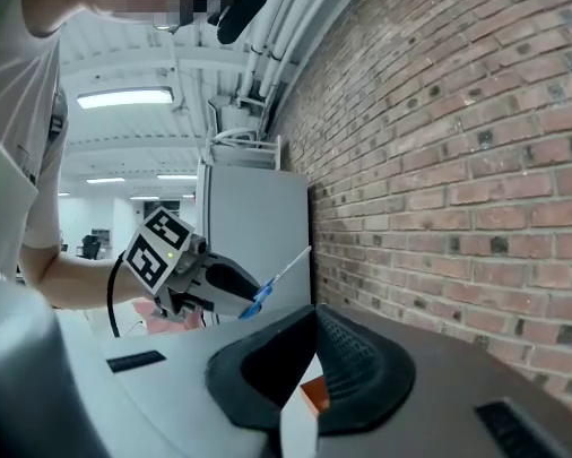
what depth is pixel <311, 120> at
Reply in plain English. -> In this image, the depth of pixel <311, 120> is roughly 98.7 cm.
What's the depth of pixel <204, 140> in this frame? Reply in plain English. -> Pixel <204, 140> sits 287.8 cm from the camera.
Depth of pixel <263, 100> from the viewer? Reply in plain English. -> Pixel <263, 100> is at a depth of 154.3 cm.
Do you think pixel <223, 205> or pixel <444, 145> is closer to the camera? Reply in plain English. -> Checking pixel <223, 205> against pixel <444, 145>, the one with less depth is pixel <444, 145>.
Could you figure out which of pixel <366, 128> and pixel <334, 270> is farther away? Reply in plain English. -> Of pixel <366, 128> and pixel <334, 270>, the camera is farther from pixel <334, 270>.
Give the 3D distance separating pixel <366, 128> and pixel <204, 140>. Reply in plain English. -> Pixel <366, 128> and pixel <204, 140> are 322.8 cm apart.
